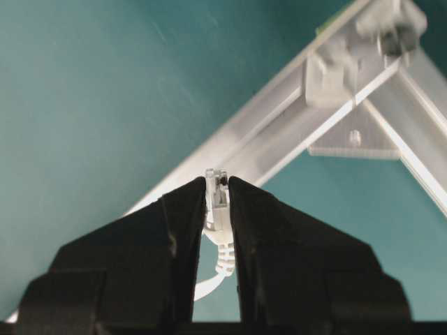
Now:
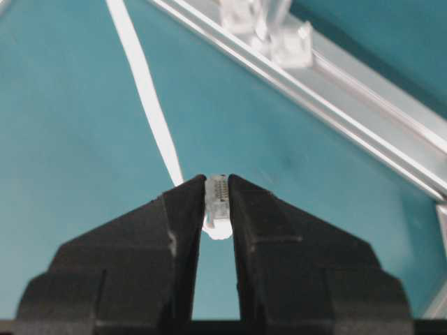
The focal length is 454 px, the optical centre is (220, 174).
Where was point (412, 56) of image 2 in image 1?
out of view
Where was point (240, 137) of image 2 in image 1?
out of view
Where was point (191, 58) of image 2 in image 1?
out of view
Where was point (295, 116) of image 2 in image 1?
out of view
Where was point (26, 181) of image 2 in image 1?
out of view
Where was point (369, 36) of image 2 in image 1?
out of view
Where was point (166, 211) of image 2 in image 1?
on the gripper
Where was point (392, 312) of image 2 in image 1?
on the gripper
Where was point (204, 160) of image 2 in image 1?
out of view
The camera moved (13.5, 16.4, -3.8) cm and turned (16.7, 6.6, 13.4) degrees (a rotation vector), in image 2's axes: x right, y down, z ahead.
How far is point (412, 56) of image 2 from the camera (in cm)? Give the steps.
Match in image 1: out of view, so can't triangulate
Depth ~ 26.4 cm
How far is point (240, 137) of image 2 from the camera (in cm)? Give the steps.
Match in image 1: out of view, so can't triangulate
Depth ~ 26.0 cm
